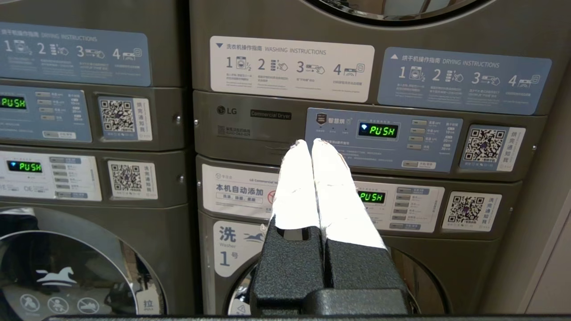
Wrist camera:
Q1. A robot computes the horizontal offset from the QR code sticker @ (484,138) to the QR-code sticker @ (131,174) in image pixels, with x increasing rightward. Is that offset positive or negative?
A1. Negative

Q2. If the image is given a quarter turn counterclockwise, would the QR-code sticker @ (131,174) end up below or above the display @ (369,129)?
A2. Below

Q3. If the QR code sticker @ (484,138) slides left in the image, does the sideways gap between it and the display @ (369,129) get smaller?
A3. Yes

